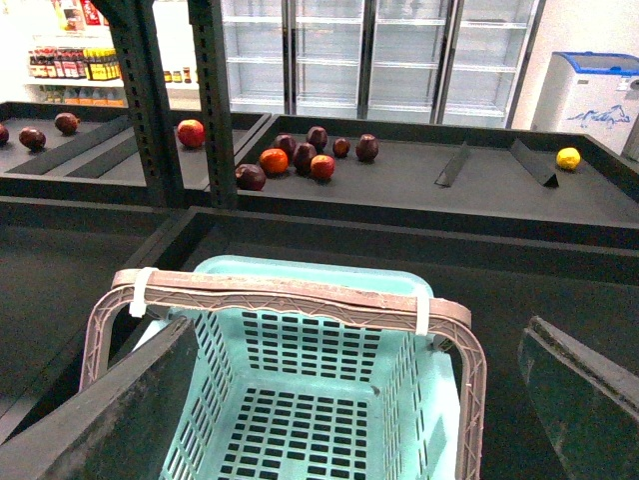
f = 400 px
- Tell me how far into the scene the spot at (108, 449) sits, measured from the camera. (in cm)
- 6.8 cm
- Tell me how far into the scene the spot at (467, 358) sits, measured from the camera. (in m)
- 0.269 m
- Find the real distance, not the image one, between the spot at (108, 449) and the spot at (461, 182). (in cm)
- 131.9 cm
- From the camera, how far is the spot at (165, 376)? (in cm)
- 8.5 cm
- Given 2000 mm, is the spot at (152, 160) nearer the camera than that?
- yes
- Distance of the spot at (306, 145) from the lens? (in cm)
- 131.0 cm
